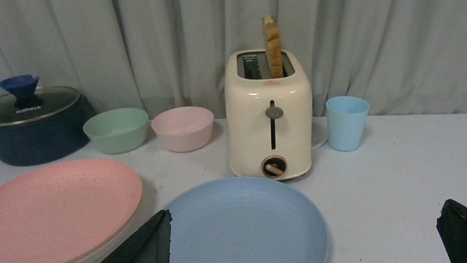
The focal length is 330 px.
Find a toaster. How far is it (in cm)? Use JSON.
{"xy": [250, 127], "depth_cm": 47.1}
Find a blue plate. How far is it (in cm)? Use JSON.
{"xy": [240, 246], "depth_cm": 41.5}
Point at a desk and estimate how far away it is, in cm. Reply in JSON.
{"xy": [397, 184], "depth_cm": 52.3}
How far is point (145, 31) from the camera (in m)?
0.621
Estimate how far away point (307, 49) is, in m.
0.610
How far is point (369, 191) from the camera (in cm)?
51.0
